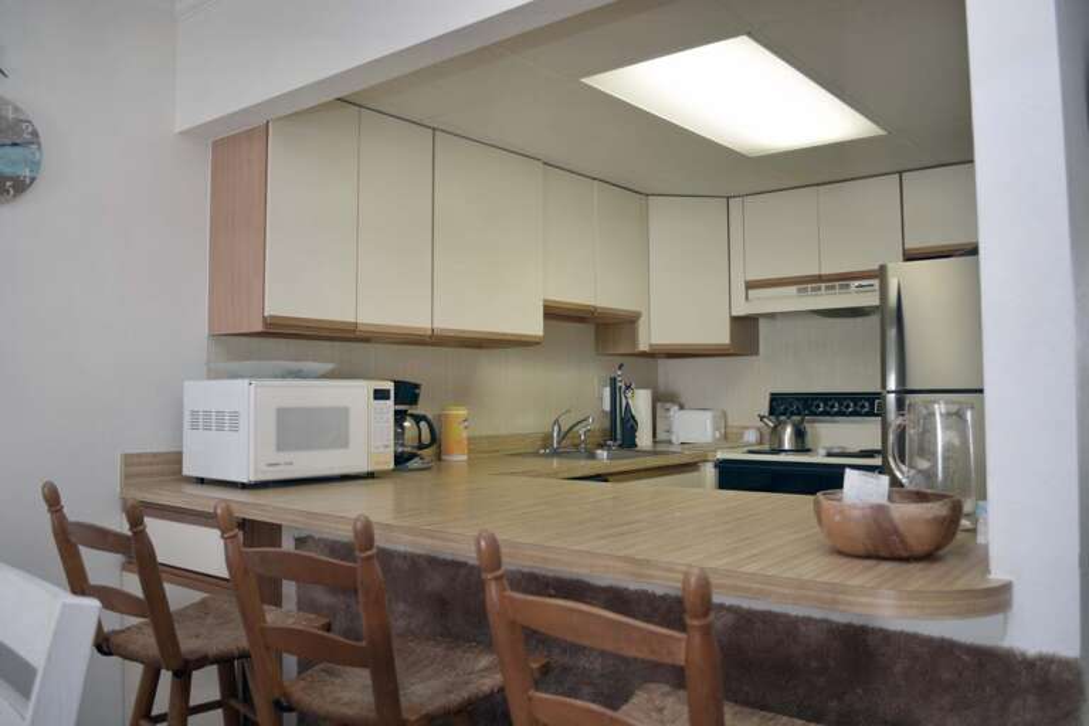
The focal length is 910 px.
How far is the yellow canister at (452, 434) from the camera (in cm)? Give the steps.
Edges: (454, 406), (454, 461)
True size ≈ 22.0 cm
Apparent size = 461 - 406 = 55 px
Distance from the camera = focal length · true size / apparent size = 910 · 22.0 / 55 = 364.0 cm
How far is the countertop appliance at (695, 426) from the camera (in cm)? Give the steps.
Edges: (671, 426), (726, 426)
True size ≈ 28.5 cm
Apparent size = 726 - 671 = 55 px
Distance from the camera = focal length · true size / apparent size = 910 · 28.5 / 55 = 471.5 cm
